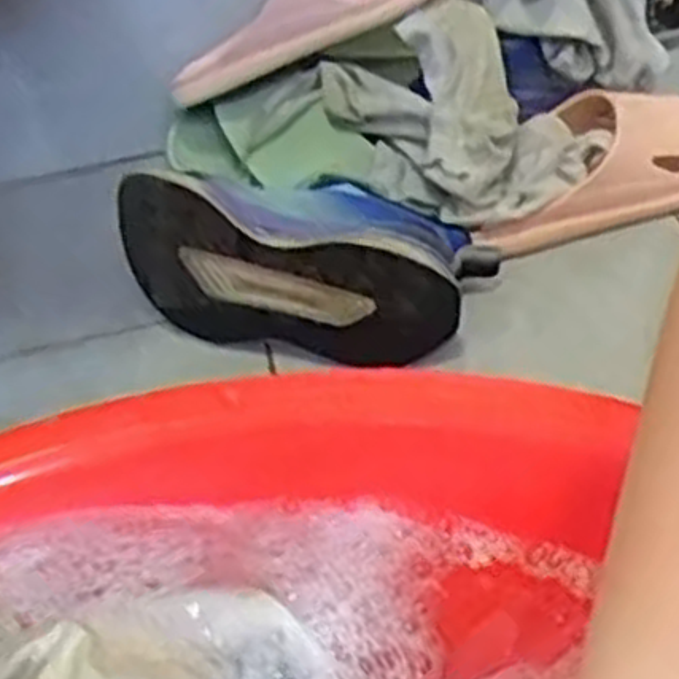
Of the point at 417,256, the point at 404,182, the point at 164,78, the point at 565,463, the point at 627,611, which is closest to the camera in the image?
the point at 627,611

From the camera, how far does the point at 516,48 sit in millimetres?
825

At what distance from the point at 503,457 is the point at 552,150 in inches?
17.56

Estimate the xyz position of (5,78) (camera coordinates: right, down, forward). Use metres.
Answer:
(-0.254, -0.199, 0.861)

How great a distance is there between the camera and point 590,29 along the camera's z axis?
831 mm

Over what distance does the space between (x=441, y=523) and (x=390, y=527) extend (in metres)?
0.019

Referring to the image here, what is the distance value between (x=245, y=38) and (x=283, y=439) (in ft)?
1.788

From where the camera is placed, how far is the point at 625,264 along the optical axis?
766 mm

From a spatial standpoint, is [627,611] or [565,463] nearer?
[627,611]

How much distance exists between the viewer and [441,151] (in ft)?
2.539

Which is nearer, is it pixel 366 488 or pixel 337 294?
pixel 366 488

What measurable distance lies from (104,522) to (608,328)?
0.451 m

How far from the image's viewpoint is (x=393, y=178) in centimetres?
77.9

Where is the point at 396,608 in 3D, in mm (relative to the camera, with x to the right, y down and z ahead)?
(20, 93, 380)

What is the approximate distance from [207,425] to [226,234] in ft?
0.924

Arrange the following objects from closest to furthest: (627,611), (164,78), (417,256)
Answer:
(627,611), (417,256), (164,78)

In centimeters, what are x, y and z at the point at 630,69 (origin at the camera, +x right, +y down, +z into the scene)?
(22.7, -21.0, 85.3)

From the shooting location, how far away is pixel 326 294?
2.188 feet

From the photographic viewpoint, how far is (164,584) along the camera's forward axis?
39.3 cm

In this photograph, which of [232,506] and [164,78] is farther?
[164,78]

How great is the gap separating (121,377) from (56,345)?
2.84 inches

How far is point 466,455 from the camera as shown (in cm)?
40.2

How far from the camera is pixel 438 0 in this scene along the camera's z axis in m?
0.795
